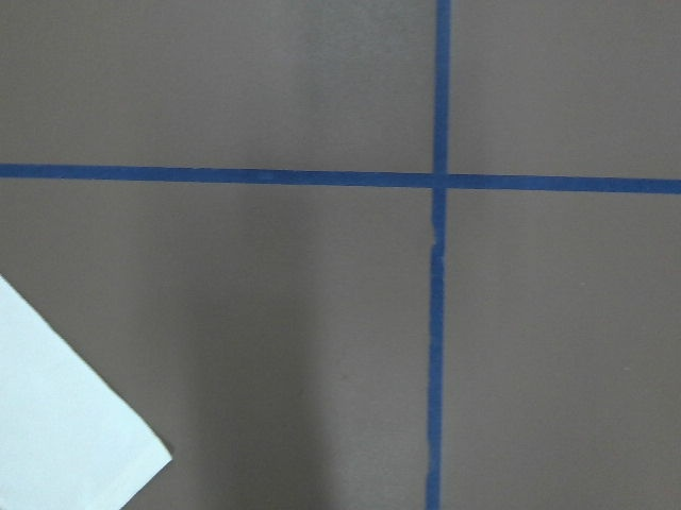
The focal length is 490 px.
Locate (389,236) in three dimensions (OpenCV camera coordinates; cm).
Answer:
(3.2, -1.1, 33.1)

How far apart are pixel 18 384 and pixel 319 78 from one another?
30.1 centimetres

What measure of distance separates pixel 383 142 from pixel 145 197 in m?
0.169

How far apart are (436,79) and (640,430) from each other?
10.56 inches

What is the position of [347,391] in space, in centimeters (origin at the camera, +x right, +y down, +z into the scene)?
(0.4, 9.4, 33.4)

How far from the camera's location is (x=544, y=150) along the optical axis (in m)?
0.324

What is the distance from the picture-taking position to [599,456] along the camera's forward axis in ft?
1.061

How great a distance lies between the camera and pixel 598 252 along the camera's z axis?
1.058ft

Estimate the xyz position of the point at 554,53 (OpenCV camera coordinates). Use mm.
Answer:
(140, -132, 323)

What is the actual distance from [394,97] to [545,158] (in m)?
0.108

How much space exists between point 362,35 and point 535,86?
0.394 feet

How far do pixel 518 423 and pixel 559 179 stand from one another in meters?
0.164

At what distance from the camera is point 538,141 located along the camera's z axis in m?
0.324

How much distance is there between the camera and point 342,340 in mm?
334

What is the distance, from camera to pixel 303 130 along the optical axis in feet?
1.097

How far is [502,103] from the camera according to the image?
325mm

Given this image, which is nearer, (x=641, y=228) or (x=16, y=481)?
(x=641, y=228)

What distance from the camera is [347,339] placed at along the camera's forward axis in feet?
1.094

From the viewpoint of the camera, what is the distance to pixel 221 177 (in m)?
0.337

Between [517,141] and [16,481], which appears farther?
[16,481]
